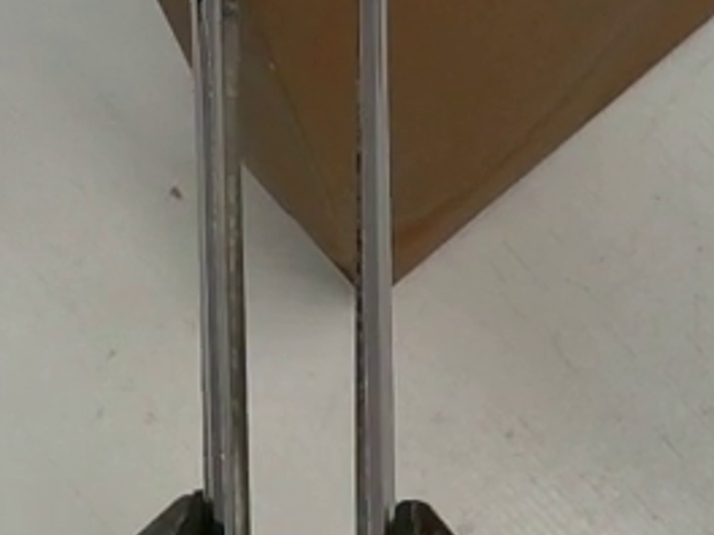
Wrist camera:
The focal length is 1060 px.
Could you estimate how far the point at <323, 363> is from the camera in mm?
460 mm
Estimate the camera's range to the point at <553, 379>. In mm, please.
449 mm
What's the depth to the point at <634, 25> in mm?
443 mm
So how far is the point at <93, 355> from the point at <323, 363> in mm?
104 mm
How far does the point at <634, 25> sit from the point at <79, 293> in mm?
264 mm
